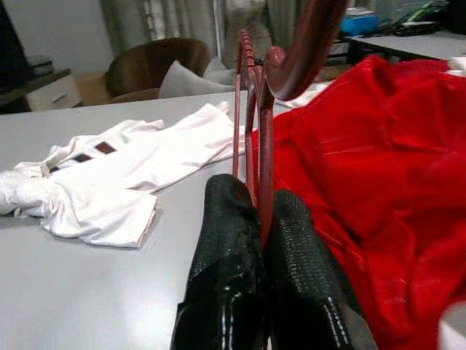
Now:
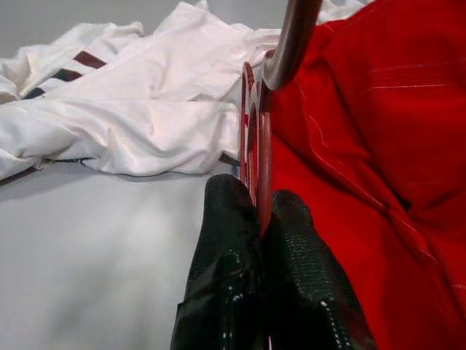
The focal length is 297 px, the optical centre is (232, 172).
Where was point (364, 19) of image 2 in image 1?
[316, 106]
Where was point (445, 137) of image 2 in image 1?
[374, 184]
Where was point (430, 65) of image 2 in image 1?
[361, 135]
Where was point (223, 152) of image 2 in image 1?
hidden
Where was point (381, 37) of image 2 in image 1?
[327, 118]
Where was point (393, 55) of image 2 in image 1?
[336, 130]
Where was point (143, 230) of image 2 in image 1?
[152, 274]
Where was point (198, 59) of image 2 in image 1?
[198, 143]
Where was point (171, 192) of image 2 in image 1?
[174, 245]
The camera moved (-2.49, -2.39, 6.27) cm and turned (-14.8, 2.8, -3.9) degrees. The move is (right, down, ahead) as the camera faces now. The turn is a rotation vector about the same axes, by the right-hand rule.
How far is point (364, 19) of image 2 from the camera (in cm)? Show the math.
Match in image 1: (316, 106)
Lens distortion: small
Without the rotation = (316, 106) rotated by (14.8, -2.8, 3.9) degrees = (315, 26)
Parallax in x = 315 - 364 = -49 px
Pixels from centre = 315 - 232 = 83 px
Depth = (focal length * move right - pixels from centre * move ahead) / parallax = (297 * (-2.49) - 83 * 6.27) / (-49) = (-739.53 - 520.41) / (-49) = -1259.94 / (-49) = 25.7 cm
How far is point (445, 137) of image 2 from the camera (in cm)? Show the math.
Match in image 1: (374, 184)
Lens distortion: small
Without the rotation = (374, 184) rotated by (14.8, -2.8, 3.9) degrees = (360, 116)
Parallax in x = 360 - 445 = -85 px
Pixels from centre = 360 - 232 = 128 px
Depth = (focal length * move right - pixels from centre * move ahead) / parallax = (297 * (-2.49) - 128 * 6.27) / (-85) = (-739.53 - 802.56) / (-85) = -1542.09 / (-85) = 18.1 cm
